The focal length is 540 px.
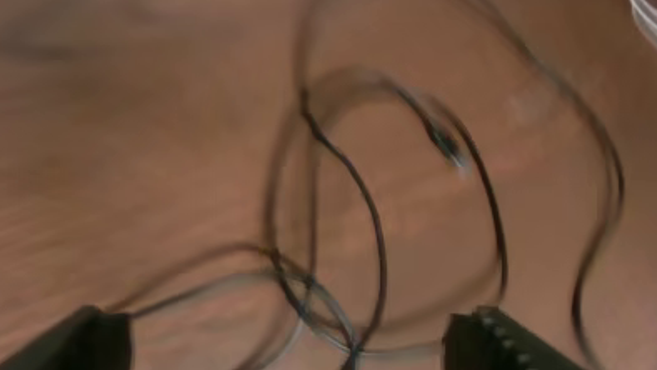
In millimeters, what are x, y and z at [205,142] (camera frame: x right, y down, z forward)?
(-90, -31, 391)

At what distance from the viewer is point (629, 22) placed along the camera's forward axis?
55.0 centimetres

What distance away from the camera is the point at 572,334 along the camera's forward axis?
0.438 metres

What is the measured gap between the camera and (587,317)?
0.446 metres

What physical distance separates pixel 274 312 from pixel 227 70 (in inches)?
7.20

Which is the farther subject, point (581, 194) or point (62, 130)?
point (581, 194)

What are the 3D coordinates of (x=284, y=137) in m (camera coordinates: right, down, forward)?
(-0.034, -0.036, 0.409)

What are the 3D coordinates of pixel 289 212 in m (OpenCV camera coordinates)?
(-0.029, 0.020, 0.396)

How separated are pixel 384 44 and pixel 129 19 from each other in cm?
20.9

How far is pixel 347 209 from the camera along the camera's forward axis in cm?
41.0

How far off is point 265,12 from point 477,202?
0.230 meters

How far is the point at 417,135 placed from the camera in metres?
0.444

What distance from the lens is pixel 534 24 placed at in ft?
1.681

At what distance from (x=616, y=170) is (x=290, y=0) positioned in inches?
12.62

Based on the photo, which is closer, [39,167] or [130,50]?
[39,167]

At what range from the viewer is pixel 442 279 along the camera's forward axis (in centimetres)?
41.8

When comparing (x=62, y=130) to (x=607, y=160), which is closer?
(x=62, y=130)

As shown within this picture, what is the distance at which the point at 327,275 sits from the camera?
0.393 m

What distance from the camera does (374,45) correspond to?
0.455 meters

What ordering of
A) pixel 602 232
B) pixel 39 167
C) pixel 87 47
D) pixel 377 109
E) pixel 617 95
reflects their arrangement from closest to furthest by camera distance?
pixel 39 167
pixel 87 47
pixel 377 109
pixel 602 232
pixel 617 95

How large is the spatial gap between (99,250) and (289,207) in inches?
5.26

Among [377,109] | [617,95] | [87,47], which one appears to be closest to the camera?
[87,47]
